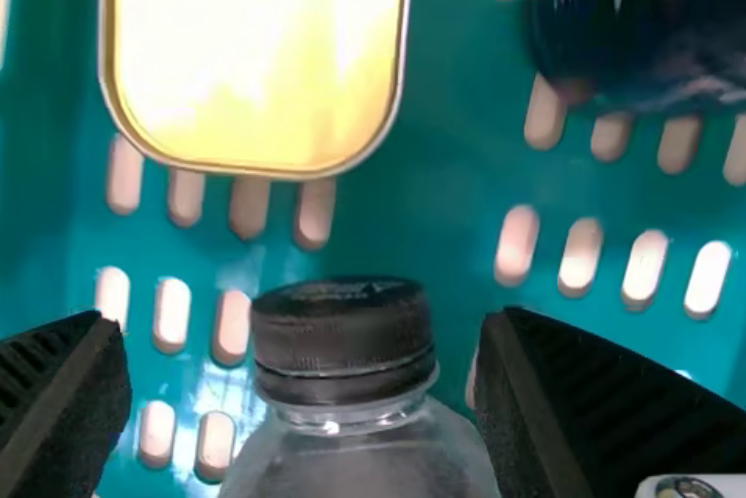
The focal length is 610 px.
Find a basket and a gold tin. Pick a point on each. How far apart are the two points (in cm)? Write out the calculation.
Basket: pixel (3, 213), depth ≈ 14.4 cm
Gold tin: pixel (253, 24), depth ≈ 11.2 cm
Difference in the image plane ≈ 7.2 cm
Depth difference = 14.4 - 11.2 = 3.2 cm
Total distance = √(difference in the image plane² + depth difference²) = √(7.2² + 3.2²) = 7.9 cm
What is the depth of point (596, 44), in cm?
11.4
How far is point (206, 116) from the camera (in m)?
0.115
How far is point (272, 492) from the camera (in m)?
0.124
